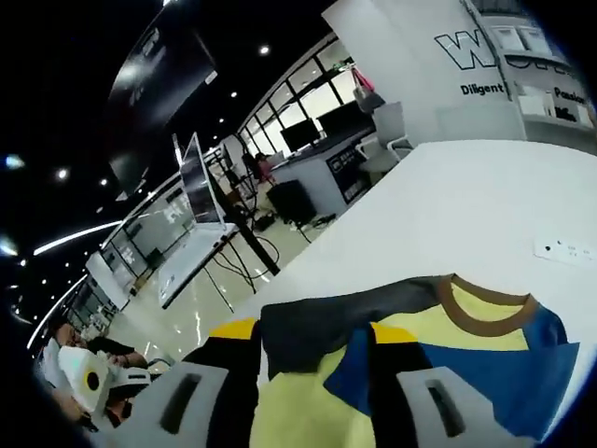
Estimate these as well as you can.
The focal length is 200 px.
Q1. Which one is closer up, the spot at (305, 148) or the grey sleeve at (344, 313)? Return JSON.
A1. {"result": "grey sleeve at (344, 313)"}

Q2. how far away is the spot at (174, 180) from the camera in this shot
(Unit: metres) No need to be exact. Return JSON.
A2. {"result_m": 4.61}

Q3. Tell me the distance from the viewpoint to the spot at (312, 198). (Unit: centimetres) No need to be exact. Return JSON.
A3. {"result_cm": 235}

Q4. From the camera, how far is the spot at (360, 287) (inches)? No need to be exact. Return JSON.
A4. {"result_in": 11}

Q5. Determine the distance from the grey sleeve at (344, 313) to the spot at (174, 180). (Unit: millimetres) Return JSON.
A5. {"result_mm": 6147}

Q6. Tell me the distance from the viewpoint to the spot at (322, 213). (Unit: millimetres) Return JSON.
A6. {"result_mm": 2409}

